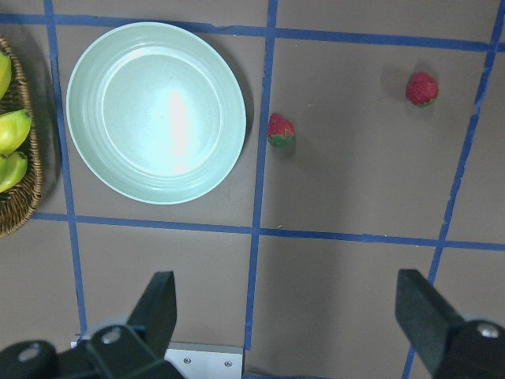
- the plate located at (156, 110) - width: 20 centimeters.
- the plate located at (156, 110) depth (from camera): 42 centimeters.
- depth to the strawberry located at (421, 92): 38 centimeters.
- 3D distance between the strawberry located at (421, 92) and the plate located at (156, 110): 29 centimeters.
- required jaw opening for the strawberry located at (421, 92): 3 centimeters.
